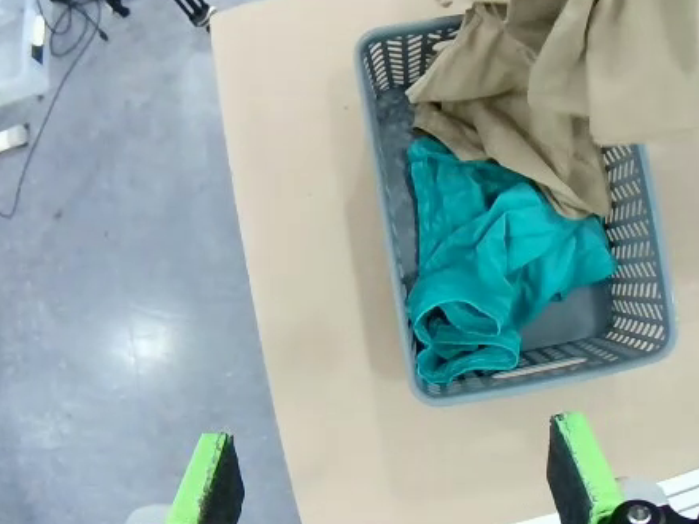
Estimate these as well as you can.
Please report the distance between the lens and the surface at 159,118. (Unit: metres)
Measured from the camera, the surface at 159,118 is 1.49 m away.
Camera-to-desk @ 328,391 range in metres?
The desk @ 328,391 is at a depth of 0.56 m.
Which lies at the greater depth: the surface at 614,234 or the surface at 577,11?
Of the surface at 614,234 and the surface at 577,11, the one sitting further away is the surface at 614,234.
